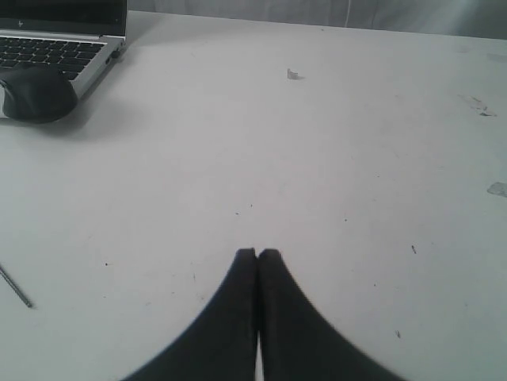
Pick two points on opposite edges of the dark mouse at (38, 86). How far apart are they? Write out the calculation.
Actual span ≈ 5.4 cm
Edges: (37, 67), (40, 122)
Span in pixels = √((40 − 37)² + (122 − 67)²) = 55 px
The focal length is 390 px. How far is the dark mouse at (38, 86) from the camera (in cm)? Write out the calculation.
Depth = focal length × actual span ÷ span in pixels = 390 × 5.4 ÷ 55 = 38.3 cm
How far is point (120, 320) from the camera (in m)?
0.240
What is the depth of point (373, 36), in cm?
64.0
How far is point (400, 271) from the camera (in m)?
0.279
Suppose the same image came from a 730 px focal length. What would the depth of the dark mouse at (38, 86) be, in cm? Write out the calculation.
Depth = focal length × actual span ÷ span in pixels = 730 × 5.4 ÷ 55 = 71.7 cm
